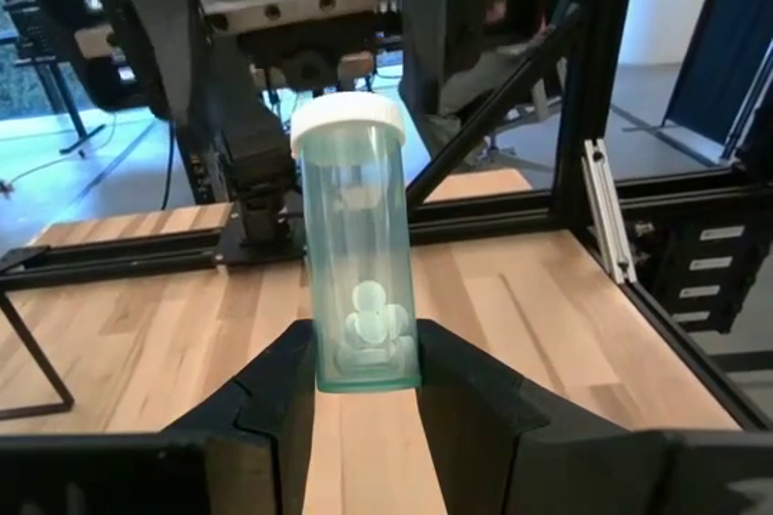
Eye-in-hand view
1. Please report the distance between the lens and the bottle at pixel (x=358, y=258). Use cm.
10.2
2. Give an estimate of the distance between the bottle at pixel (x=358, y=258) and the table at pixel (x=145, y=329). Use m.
0.450
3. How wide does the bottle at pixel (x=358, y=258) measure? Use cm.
2.3
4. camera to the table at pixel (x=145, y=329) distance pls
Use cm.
50.0
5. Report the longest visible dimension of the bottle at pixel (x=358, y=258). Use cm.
6.5
